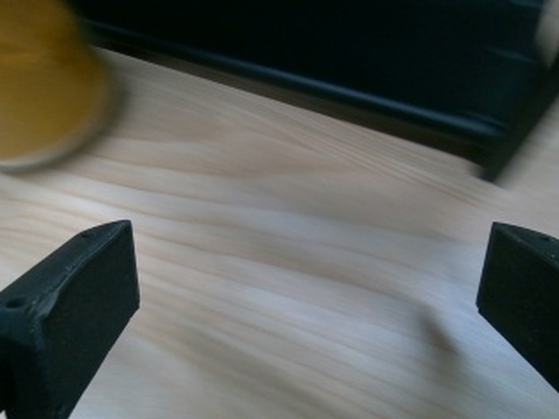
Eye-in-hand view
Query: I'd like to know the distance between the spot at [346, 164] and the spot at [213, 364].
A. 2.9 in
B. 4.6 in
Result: A
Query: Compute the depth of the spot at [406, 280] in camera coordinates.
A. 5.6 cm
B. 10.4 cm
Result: B
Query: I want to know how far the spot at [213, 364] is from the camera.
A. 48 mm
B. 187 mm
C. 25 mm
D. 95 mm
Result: D
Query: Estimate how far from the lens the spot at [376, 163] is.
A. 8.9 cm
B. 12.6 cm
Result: B
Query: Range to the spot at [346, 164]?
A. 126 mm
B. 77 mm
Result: A
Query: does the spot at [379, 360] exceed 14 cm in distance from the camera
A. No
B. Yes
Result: A
